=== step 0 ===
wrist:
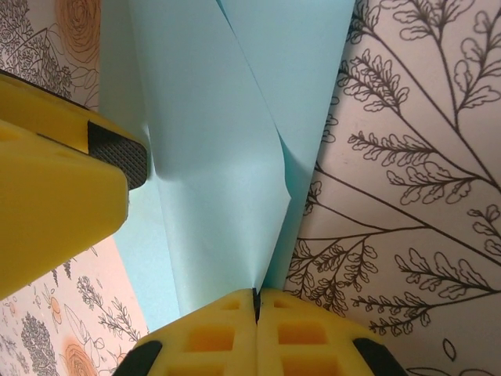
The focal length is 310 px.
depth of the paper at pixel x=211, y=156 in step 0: 9.3 centimetres
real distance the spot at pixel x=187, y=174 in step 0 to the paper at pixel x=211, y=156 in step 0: 1.3 centimetres
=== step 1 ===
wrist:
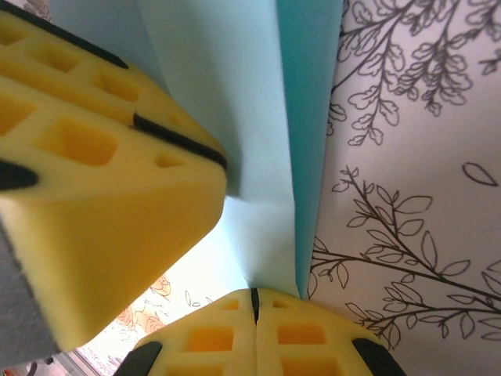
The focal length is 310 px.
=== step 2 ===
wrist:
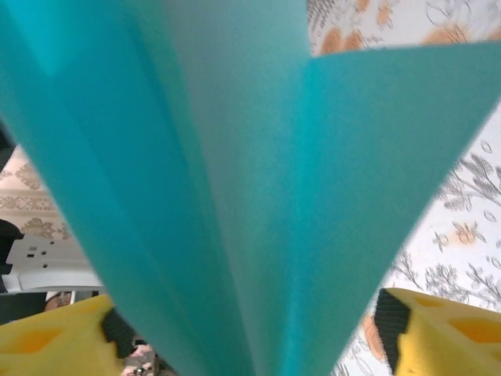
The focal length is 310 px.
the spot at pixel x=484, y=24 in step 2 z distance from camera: 16.8 centimetres
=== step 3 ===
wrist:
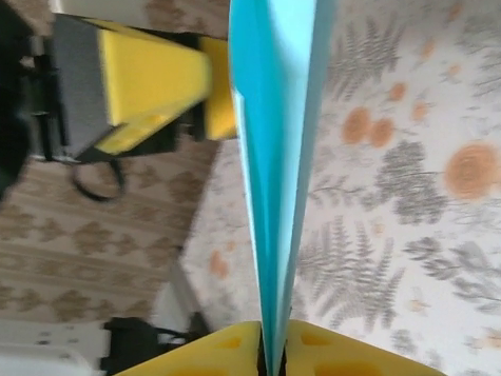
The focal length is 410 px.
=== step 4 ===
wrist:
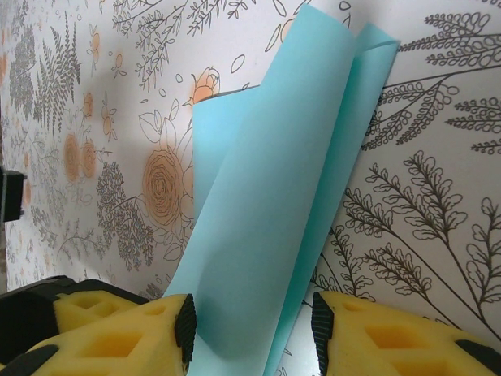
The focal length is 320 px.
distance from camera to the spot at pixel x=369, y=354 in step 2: 23.7 centimetres
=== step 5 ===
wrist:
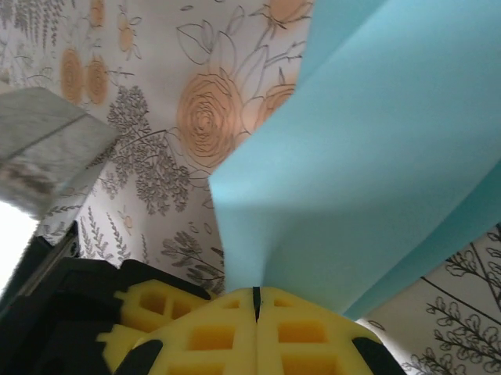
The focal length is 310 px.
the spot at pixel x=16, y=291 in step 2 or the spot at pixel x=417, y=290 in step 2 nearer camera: the spot at pixel x=417, y=290 in step 2
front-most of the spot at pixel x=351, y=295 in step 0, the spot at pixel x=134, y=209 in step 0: the spot at pixel x=351, y=295 in step 0
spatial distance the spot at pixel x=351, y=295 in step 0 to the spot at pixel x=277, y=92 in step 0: 5.6 centimetres
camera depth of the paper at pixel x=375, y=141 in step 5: 6.7 centimetres
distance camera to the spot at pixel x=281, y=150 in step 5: 7.7 centimetres
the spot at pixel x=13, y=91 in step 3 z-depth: 25.4 centimetres
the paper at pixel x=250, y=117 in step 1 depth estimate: 6.5 centimetres
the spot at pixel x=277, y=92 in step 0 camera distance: 7.8 centimetres
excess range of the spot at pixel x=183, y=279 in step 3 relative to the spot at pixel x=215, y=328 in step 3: 16.6 centimetres
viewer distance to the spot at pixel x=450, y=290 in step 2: 17.6 centimetres
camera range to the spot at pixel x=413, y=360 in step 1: 7.0 centimetres
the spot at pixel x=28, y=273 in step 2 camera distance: 38.3 centimetres
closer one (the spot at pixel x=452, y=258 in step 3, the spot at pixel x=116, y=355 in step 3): the spot at pixel x=452, y=258 in step 3
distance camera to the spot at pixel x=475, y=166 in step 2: 16.8 centimetres
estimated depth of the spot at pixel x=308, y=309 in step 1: 7.6 centimetres
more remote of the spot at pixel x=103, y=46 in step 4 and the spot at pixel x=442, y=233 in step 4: the spot at pixel x=103, y=46 in step 4
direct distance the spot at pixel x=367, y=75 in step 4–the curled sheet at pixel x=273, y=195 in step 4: 4.2 centimetres
